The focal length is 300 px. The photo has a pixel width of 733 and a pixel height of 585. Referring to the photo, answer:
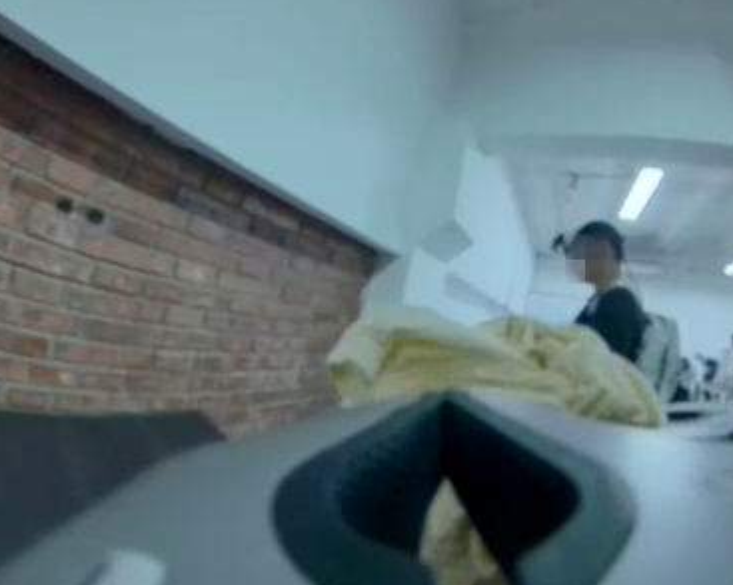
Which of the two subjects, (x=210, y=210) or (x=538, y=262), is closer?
(x=210, y=210)

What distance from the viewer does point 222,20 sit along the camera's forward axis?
1.645 feet

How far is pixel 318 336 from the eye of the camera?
1186 mm

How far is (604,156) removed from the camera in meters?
1.08

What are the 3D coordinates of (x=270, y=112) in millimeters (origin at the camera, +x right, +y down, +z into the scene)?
(-258, -435, 678)

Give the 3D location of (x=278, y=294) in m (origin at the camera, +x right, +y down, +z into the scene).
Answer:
(-0.285, 0.009, 1.000)

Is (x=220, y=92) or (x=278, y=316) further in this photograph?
(x=278, y=316)

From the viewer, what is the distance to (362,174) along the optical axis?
1005mm

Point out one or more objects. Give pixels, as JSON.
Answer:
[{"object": "cloth", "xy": [468, 582]}]

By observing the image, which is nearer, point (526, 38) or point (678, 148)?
point (678, 148)

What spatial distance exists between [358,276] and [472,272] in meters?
1.18

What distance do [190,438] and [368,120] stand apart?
107.0cm

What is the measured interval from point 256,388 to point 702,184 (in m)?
4.32

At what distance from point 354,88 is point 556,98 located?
1.02 m

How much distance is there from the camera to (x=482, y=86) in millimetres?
1306

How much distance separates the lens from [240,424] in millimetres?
951

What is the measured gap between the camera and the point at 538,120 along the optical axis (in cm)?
112.2

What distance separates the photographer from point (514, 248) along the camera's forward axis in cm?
350.9
